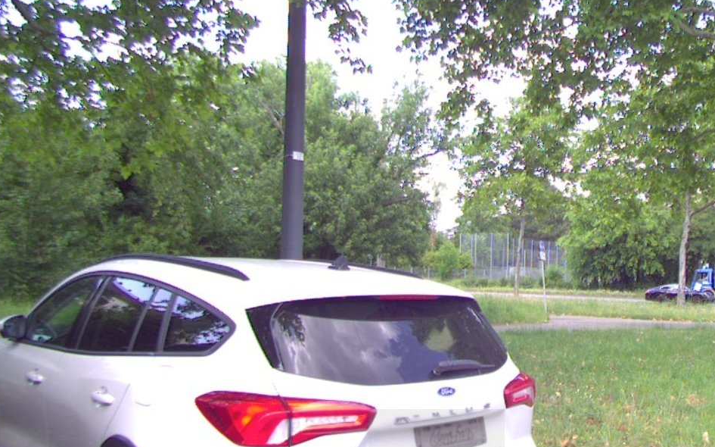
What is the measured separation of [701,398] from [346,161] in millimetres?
20046

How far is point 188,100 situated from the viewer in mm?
12549

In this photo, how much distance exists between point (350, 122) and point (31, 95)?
15471mm

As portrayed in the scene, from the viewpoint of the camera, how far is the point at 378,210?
88.4 ft

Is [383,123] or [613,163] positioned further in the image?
[613,163]

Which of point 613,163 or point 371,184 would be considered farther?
point 613,163

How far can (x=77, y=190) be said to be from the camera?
17554mm

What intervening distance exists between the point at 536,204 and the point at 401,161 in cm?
1359

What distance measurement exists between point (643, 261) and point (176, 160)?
48535mm

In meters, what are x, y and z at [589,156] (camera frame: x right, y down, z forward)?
(11.26, -3.18, 35.73)

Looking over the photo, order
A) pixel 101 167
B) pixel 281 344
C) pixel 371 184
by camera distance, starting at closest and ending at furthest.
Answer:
pixel 281 344 → pixel 101 167 → pixel 371 184

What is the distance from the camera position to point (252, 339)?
2.96 meters

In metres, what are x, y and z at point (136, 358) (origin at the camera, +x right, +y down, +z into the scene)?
(-0.96, 0.58, 3.49)

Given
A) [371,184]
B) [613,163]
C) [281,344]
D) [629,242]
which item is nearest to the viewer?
[281,344]

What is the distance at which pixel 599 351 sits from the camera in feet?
36.8

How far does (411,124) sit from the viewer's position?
2784 centimetres

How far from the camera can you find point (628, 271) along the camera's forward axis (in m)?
61.7

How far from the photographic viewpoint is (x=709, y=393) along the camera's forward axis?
24.8ft

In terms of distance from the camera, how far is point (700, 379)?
26.9ft

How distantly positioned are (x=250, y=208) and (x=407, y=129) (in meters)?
6.29

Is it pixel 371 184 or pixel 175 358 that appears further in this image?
pixel 371 184

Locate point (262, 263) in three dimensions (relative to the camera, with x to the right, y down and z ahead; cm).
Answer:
(-44, 18, 370)

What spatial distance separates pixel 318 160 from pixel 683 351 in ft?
56.5
